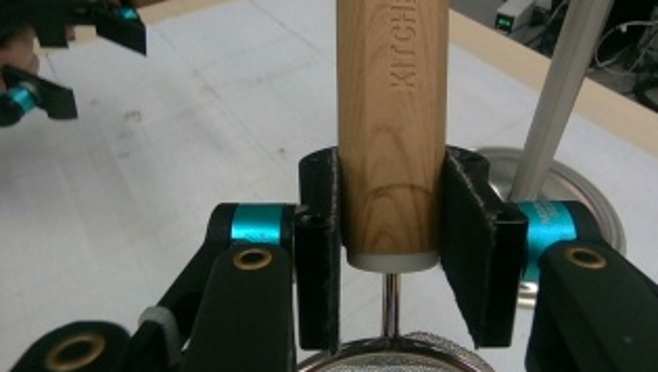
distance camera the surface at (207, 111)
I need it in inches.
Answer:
about 17.1 in
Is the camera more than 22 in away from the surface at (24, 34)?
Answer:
no
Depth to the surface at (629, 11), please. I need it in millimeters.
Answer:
about 1462 mm
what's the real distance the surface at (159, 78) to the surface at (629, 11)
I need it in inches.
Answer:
about 63.5 in
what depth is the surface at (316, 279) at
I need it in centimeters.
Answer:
about 7.9 cm
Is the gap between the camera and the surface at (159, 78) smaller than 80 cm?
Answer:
yes
